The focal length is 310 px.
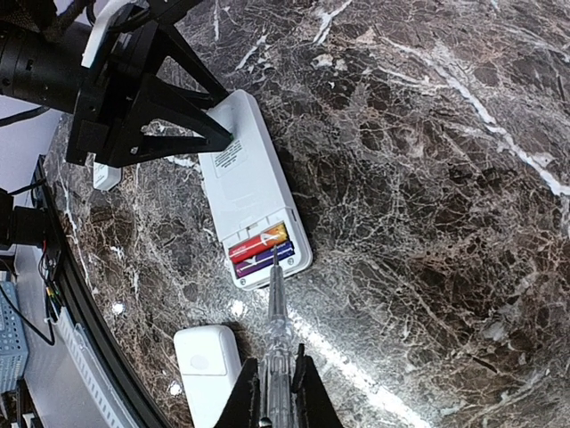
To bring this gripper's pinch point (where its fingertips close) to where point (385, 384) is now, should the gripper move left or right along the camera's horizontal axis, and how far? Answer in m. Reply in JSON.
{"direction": "right", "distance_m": 0.062}

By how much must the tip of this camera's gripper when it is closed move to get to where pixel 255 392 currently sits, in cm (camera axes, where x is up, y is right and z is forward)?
(0.6, -0.6, -2.4)

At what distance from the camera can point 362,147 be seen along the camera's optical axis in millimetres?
175

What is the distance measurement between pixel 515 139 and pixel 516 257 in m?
0.06

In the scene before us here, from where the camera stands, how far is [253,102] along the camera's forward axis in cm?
20.7

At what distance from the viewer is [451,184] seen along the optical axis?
0.15 metres

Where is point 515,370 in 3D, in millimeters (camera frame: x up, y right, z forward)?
(-83, 127, 113)

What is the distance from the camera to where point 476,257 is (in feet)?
0.44

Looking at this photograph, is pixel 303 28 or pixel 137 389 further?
pixel 137 389

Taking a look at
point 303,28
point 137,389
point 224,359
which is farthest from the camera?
point 137,389

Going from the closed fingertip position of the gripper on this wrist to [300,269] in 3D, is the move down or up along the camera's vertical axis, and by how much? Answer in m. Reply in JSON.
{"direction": "up", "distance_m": 0.020}

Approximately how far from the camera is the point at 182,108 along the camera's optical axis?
16.0 cm

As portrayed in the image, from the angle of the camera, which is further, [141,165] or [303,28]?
[141,165]

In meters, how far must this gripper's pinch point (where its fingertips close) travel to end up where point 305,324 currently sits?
0.09

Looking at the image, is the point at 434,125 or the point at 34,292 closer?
the point at 434,125

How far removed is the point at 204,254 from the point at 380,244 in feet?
0.43

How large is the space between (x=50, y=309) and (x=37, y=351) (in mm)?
156

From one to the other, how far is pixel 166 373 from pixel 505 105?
32.5 cm

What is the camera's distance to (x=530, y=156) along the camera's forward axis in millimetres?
124

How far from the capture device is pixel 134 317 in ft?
0.87

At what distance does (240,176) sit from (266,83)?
0.08 meters

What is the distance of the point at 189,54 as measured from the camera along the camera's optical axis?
0.18 meters

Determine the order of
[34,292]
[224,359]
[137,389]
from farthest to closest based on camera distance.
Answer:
1. [34,292]
2. [137,389]
3. [224,359]

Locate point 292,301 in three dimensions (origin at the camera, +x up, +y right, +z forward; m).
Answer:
(-0.055, 0.010, 0.186)

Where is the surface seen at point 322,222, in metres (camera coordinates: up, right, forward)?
(-0.005, 0.028, 0.183)

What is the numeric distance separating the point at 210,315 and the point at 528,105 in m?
0.25

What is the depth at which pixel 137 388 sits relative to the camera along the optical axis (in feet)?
0.84
